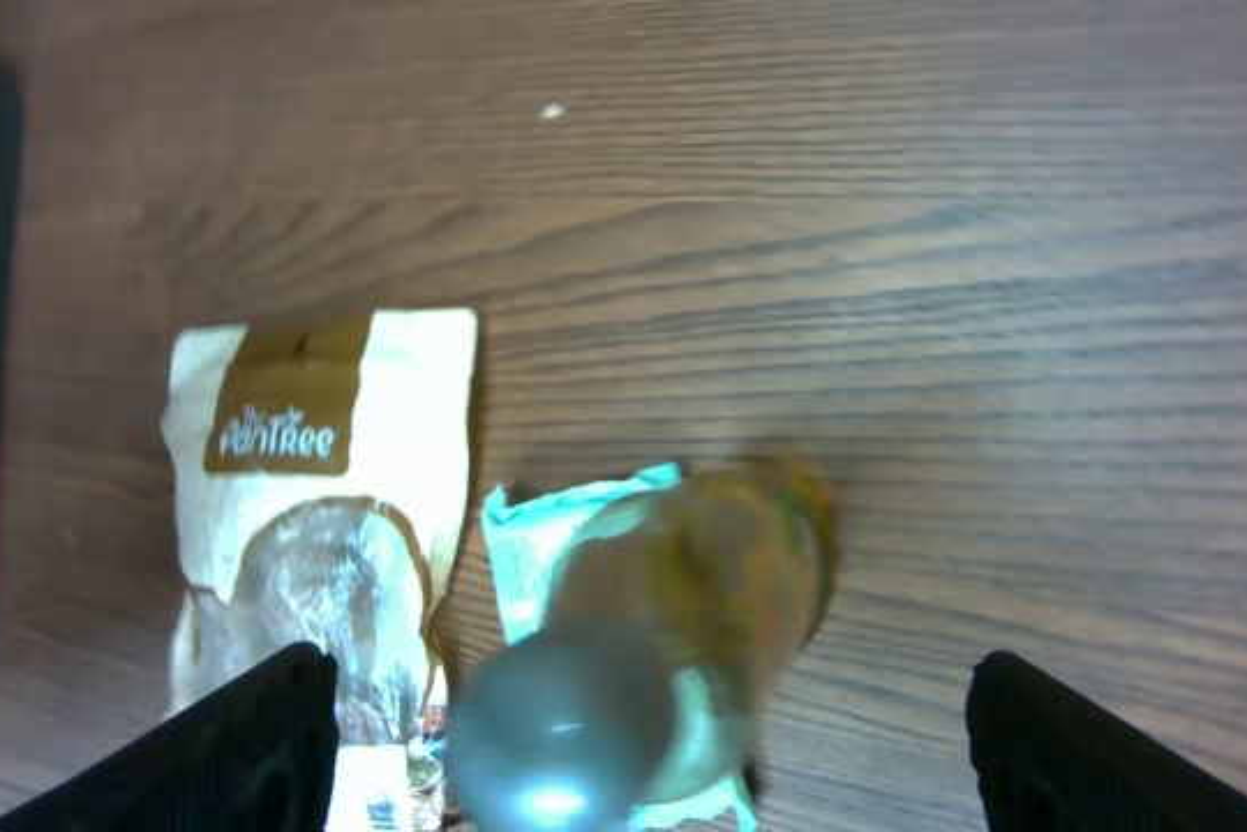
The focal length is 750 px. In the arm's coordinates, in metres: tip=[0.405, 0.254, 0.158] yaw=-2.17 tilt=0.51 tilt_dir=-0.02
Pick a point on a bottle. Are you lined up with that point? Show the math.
Bottle: pixel (606, 715)
Going straight down, the gripper lands at: (819, 516)
Error right in the image: about -0.012 m
Error up in the image: about -0.008 m
Image right, in the arm's axes = (cos(yaw), sin(yaw)) = (cos(-2.17), sin(-2.17)) = (-0.564, -0.826)
Image up, in the arm's axes = (-sin(yaw), cos(yaw)) = (0.826, -0.564)
Move = error right * image right + error up * image up = -0.012 * (-0.564, -0.826) + (-0.008) * (0.826, -0.564) = (0.000, 0.014) m
New position = tip + move = (0.405, 0.254) + (0.000, 0.014) = (0.405, 0.268) m
Distance to move = sqrt(0.000^2 + 0.014^2) = 0.014 m
Lined up (within 0.02 m)? 0.014 < 0.02, so yes
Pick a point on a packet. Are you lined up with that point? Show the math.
Packet: pixel (315, 419)
Going straight down, the gripper lands at: (819, 516)
Error right in the image: about -0.188 m
Error up in the image: about 0.029 m
Image right, in the arm's axes = (cos(yaw), sin(yaw)) = (cos(-2.17), sin(-2.17)) = (-0.564, -0.826)
Image up, in the arm's axes = (-sin(yaw), cos(yaw)) = (0.826, -0.564)
Move = error right * image right + error up * image up = -0.188 * (-0.564, -0.826) + 0.029 * (0.826, -0.564) = (0.130, 0.139) m
New position = tip + move = (0.405, 0.254) + (0.130, 0.139) = (0.535, 0.393) m
Distance to move = sqrt(0.130^2 + 0.139^2) = 0.190 m
Lined up (within 0.02 m)? 0.190 >= 0.02, so no
